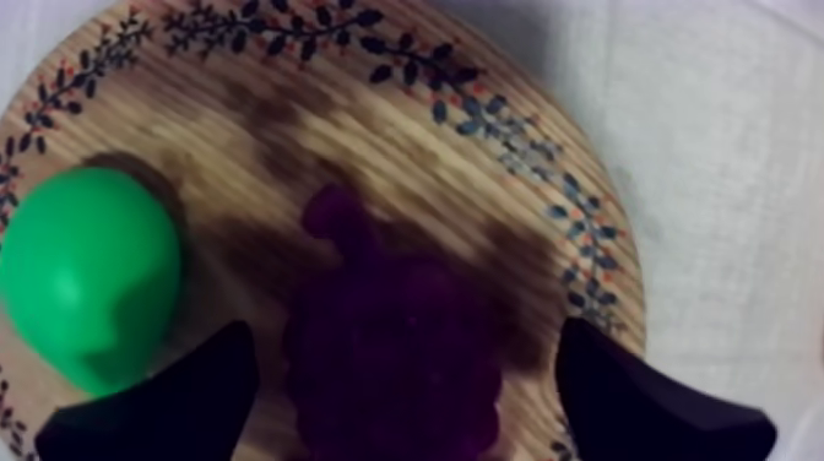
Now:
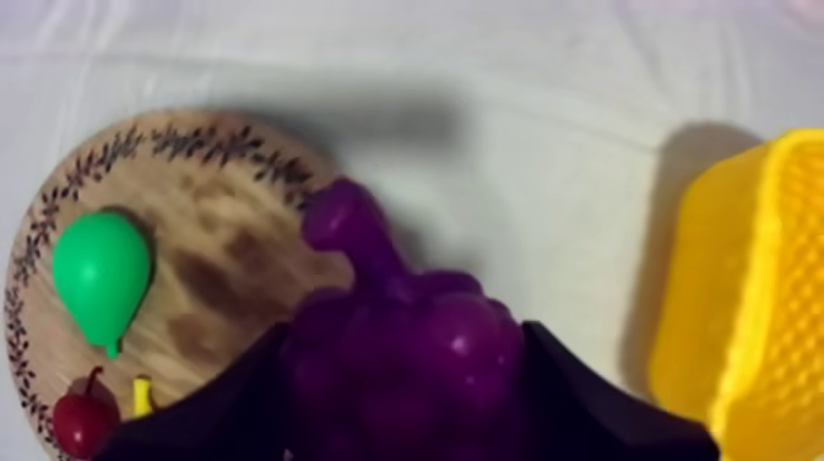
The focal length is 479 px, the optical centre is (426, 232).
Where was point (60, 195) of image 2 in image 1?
[18, 149]
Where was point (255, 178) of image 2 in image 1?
[372, 79]
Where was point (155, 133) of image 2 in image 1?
[169, 19]
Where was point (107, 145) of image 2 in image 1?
[86, 52]
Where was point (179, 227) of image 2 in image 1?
[226, 177]
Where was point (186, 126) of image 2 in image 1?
[226, 2]
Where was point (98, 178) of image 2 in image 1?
[76, 109]
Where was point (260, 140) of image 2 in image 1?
[376, 12]
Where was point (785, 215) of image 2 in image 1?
out of view
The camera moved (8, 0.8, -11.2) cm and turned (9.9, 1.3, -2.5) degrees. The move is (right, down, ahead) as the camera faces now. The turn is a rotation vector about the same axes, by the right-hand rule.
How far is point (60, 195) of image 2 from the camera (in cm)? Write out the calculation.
Same point in image 1: (18, 149)
Lens distortion: too large to triangulate
Estimated depth ≈ 25.0 cm
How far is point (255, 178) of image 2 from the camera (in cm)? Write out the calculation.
Same point in image 1: (372, 79)
Lens distortion: too large to triangulate
Estimated depth ≈ 26.6 cm
